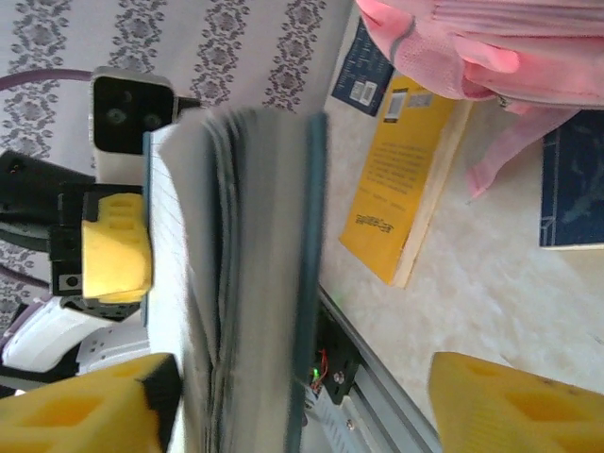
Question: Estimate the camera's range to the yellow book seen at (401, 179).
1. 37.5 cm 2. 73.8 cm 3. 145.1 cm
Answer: 1

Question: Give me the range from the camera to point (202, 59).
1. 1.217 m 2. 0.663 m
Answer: 2

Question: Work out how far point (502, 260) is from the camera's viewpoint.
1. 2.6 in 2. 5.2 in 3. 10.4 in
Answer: 3

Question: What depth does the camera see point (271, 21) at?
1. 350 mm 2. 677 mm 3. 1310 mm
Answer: 2

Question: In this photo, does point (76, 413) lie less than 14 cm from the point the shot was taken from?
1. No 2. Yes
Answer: 2

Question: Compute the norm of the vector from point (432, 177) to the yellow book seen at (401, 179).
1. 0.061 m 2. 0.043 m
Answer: 2

